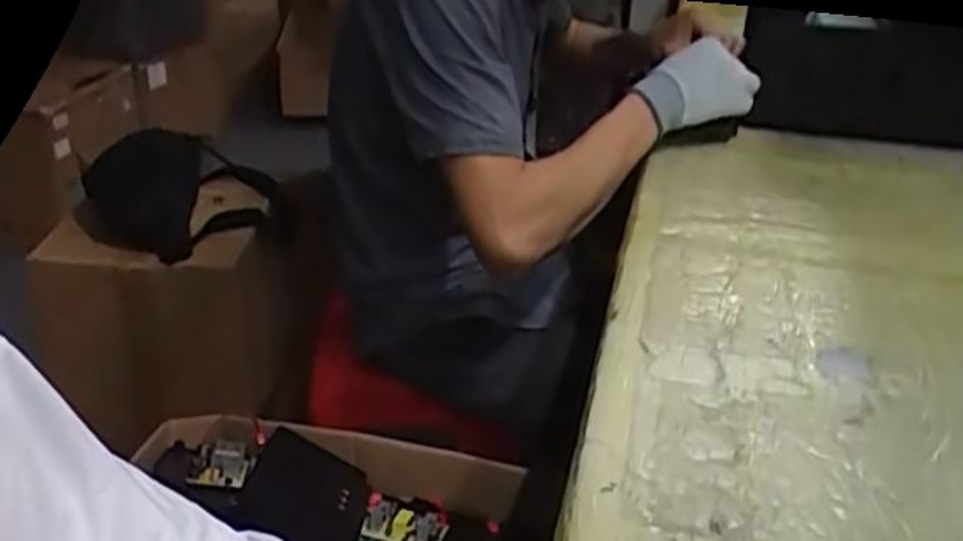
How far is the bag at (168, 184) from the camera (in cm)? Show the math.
Edge pixels: (115, 143), (255, 225)
Real span ≈ 22.2 cm
Span in pixels = √((255 − 115)² + (225 − 143)²) = 162 px
Focal length ≈ 880 px
Depth = focal length × real span / span in pixels = 880 × 22.2 / 162 = 120.6 cm
